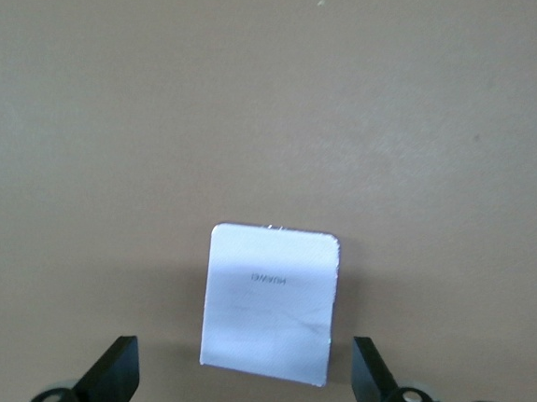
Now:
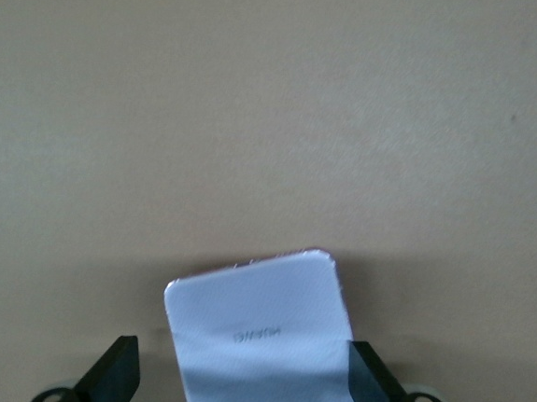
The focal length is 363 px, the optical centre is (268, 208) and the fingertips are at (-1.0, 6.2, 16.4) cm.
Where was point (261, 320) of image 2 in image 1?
[274, 270]
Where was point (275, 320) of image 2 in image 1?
[284, 273]
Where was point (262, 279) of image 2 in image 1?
[284, 243]
